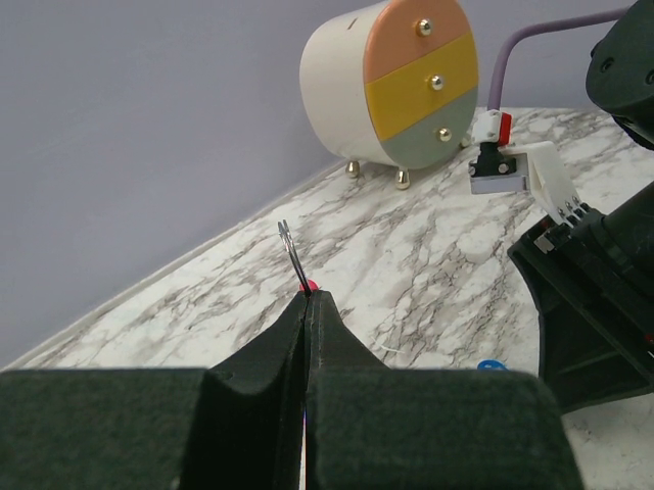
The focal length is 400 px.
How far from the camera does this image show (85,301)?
2.041 feet

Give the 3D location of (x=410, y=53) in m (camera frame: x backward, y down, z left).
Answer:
(-0.537, -0.266, -0.107)

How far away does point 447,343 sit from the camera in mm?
362

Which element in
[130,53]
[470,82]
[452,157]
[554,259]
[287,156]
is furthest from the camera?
[287,156]

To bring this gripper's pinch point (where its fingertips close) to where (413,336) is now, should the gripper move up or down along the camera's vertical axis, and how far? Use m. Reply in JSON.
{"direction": "down", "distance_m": 0.063}

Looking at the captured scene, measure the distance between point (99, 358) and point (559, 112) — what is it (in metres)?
0.806

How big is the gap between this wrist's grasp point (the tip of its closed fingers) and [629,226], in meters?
0.170

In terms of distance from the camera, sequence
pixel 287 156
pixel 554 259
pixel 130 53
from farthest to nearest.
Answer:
pixel 287 156 > pixel 130 53 > pixel 554 259

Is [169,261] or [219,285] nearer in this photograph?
[219,285]

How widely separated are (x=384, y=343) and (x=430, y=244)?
0.161m

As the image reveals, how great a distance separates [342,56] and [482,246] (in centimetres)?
31.5

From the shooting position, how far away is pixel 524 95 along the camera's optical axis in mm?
769

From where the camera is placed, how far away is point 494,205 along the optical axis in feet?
1.694

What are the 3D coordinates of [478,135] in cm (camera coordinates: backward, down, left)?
(-24.4, -7.0, -9.0)

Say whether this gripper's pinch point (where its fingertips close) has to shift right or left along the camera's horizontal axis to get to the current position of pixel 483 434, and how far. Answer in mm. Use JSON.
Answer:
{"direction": "right", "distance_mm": 19}

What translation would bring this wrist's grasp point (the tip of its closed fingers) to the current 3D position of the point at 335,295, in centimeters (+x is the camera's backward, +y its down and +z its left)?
(-31.8, 3.4, -1.3)

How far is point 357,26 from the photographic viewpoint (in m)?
0.535

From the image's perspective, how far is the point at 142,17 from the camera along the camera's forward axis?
55.6 cm

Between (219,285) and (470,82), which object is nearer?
(219,285)

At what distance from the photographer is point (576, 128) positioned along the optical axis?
62.0cm

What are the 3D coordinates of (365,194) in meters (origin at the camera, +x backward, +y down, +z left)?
(-0.655, -0.091, -0.056)

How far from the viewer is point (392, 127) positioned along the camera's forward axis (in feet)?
1.829

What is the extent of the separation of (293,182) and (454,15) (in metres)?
0.384

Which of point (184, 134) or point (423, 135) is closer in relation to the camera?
point (423, 135)

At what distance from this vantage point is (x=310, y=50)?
1.994 feet

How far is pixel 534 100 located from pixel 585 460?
0.697 metres

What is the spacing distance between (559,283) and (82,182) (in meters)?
0.611
